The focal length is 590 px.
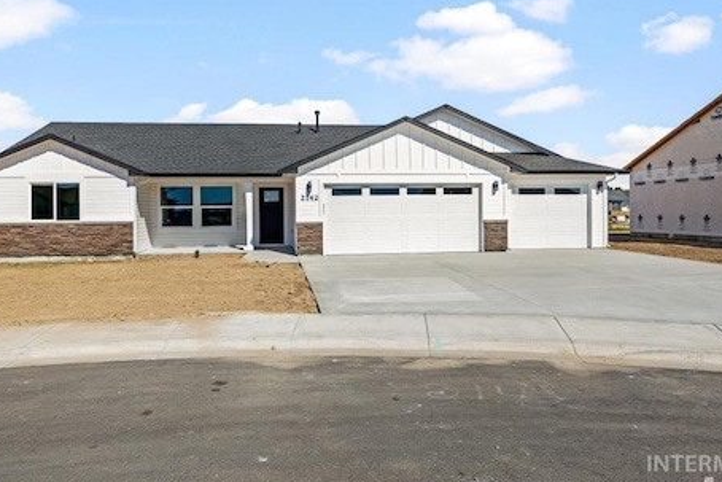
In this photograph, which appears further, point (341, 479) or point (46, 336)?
point (46, 336)

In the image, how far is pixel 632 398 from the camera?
6.40m

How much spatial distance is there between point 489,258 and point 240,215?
9995mm

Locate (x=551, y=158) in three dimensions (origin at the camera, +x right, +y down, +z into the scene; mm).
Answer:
(8174, -3593, 25734)

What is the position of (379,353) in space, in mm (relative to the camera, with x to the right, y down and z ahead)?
(240, 1537, 8176)

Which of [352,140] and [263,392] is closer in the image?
[263,392]

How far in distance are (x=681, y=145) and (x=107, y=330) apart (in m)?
34.1

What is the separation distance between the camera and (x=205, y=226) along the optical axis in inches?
919

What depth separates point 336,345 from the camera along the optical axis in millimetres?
8529

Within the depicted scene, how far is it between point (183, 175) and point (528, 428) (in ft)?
61.8

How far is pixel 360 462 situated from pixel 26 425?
3.24 m

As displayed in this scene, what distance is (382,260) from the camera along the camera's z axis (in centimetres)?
1926

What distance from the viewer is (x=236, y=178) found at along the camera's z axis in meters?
22.8

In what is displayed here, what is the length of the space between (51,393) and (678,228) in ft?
115

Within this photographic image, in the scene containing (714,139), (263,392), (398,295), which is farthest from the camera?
(714,139)

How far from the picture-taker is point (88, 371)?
24.1 ft

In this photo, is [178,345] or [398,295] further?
[398,295]

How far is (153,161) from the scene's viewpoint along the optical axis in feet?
74.5

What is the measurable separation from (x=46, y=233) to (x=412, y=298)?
1506cm

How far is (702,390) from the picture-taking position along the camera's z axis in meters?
6.73

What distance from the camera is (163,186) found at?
2288 centimetres

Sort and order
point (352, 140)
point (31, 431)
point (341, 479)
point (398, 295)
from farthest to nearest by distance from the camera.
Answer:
point (352, 140), point (398, 295), point (31, 431), point (341, 479)

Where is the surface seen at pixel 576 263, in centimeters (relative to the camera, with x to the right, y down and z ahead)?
(657, 66, 1843)
